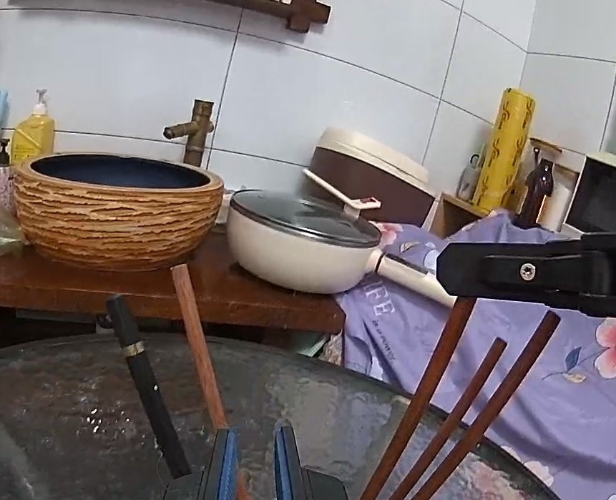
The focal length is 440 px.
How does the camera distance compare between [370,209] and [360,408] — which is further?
[370,209]

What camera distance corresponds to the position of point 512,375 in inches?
6.91

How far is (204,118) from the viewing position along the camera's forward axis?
3.027ft

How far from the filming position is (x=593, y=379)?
2.223 ft

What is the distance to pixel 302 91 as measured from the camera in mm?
1067

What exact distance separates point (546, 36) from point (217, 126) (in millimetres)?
1083

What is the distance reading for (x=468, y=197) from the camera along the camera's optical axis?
4.158ft

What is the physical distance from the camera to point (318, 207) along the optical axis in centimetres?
85.2

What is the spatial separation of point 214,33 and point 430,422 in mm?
929

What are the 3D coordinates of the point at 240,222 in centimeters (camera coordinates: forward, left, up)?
(73.6, 11.3, 4.8)

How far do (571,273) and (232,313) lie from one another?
60.1cm

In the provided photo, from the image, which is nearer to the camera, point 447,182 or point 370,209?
point 370,209

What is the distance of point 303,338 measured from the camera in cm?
77.0

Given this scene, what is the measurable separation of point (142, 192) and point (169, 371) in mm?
277

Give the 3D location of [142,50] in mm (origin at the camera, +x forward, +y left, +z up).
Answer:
(897, 362, 480)

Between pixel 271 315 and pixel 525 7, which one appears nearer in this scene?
pixel 271 315

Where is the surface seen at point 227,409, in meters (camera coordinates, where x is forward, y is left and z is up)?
(0.422, 0.082, -0.162)

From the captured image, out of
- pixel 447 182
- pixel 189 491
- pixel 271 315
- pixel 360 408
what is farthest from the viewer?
pixel 447 182

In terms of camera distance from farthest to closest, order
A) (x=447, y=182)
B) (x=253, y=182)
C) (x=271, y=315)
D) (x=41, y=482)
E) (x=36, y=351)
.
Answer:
(x=447, y=182), (x=253, y=182), (x=271, y=315), (x=36, y=351), (x=41, y=482)

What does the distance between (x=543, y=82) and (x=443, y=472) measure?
4.509ft

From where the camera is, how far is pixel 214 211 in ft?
2.445

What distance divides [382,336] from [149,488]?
0.525 meters

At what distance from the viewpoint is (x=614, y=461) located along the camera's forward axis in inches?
20.38
